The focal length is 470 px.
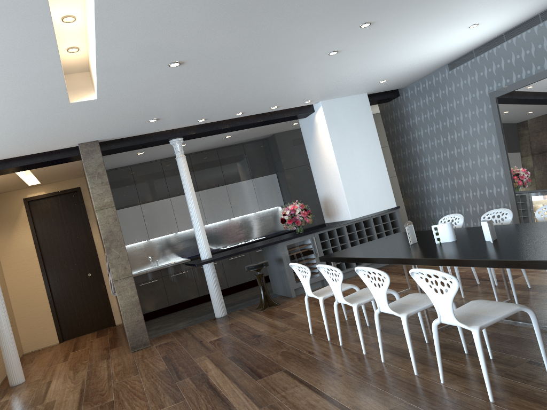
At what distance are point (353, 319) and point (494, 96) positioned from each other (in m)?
4.00

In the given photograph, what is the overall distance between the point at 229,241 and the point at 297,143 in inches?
102

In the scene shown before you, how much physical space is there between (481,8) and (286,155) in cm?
541

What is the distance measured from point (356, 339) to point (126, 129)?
414 centimetres

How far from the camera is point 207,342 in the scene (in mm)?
6035

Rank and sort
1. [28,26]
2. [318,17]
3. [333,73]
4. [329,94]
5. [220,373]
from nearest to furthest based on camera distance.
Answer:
1. [28,26]
2. [318,17]
3. [220,373]
4. [333,73]
5. [329,94]

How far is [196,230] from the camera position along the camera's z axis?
7466mm

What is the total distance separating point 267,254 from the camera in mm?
8111

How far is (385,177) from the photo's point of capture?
826cm

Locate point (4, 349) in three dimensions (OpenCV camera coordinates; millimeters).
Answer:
(-3643, 1953, 6403)

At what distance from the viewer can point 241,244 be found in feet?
31.7

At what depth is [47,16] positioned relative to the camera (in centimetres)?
305

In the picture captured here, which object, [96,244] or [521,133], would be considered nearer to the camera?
[521,133]

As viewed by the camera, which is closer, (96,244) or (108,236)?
(108,236)

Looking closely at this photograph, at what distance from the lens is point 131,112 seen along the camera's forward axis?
572 cm

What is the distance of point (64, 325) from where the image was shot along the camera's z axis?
902 cm

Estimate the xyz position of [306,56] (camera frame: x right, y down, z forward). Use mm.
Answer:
(373, -1664, 5298)

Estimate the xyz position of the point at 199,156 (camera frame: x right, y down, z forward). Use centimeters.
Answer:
(-155, -102, 990)

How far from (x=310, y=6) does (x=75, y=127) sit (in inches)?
131

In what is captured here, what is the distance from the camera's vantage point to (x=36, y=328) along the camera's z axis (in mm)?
8776

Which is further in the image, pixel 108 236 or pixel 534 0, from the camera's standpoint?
pixel 108 236

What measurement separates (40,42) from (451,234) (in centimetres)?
372

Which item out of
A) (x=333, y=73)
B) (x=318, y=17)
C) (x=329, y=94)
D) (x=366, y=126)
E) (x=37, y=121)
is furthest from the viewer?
(x=366, y=126)
